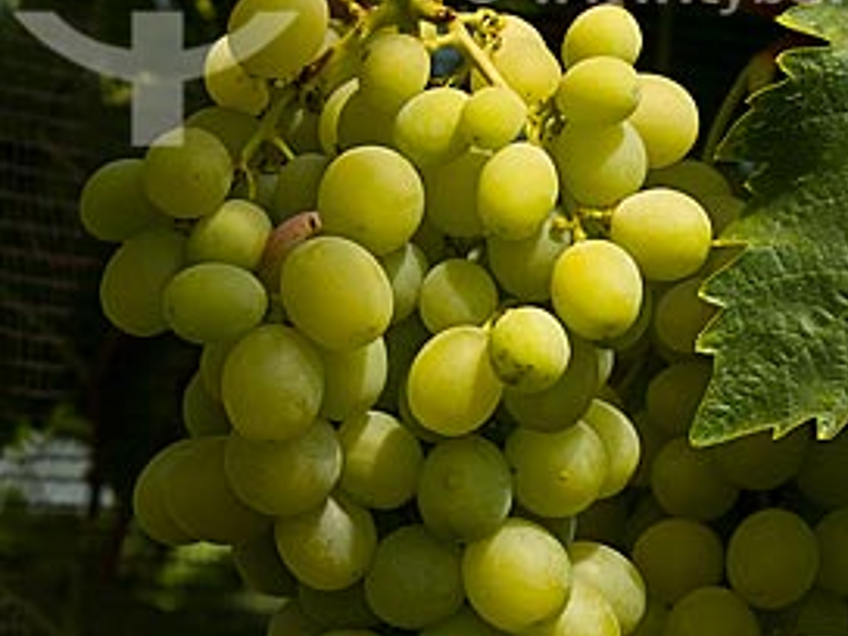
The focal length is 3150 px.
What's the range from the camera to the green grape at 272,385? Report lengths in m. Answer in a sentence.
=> Relative to the camera, the green grape at 272,385 sits at a depth of 0.618 metres.
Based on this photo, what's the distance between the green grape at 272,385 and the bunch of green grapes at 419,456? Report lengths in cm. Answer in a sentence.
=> From the green grape at 272,385 to the bunch of green grapes at 419,456 it is 4.1 centimetres.
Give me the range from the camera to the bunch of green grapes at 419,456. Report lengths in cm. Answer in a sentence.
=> The bunch of green grapes at 419,456 sits 64.5 centimetres from the camera.
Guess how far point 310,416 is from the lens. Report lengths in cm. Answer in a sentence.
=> From the lens, point 310,416 is about 62.2 centimetres away.
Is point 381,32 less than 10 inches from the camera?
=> No
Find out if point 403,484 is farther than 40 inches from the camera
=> No
